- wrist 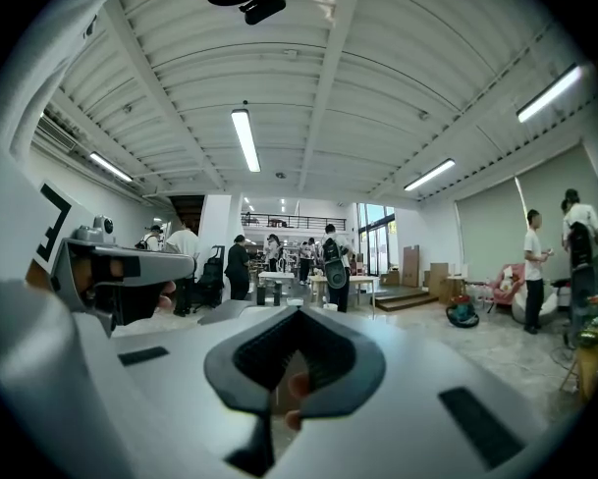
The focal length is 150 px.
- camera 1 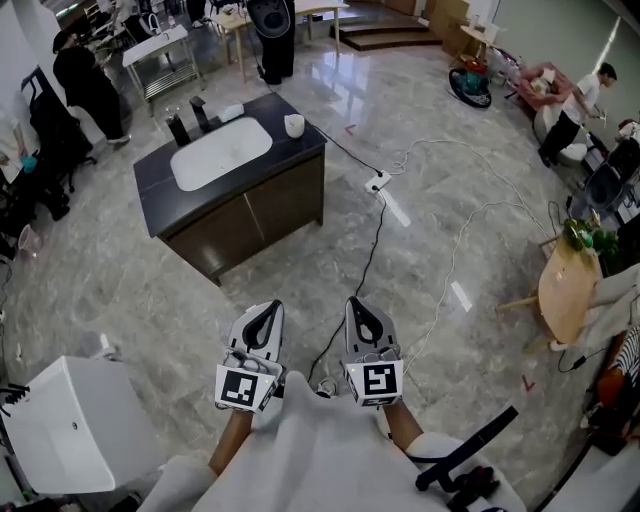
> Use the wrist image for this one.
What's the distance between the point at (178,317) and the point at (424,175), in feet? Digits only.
15.4
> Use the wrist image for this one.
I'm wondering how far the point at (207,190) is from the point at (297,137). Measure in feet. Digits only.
7.9
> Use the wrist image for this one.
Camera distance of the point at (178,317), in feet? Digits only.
6.2
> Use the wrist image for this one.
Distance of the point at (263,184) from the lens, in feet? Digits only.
10.4
